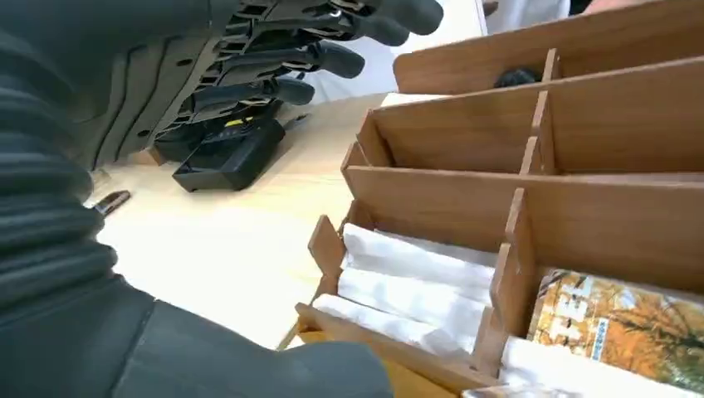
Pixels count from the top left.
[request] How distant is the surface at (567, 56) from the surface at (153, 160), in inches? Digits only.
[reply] 35.1
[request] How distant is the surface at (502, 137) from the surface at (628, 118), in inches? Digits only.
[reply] 2.1
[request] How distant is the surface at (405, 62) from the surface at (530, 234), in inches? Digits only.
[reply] 5.2
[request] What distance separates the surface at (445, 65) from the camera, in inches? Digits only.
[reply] 8.4
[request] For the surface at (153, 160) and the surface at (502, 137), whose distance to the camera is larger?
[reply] surface at (153, 160)
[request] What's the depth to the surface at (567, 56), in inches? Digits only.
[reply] 6.9
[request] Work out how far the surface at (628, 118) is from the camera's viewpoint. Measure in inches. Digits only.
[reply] 6.1
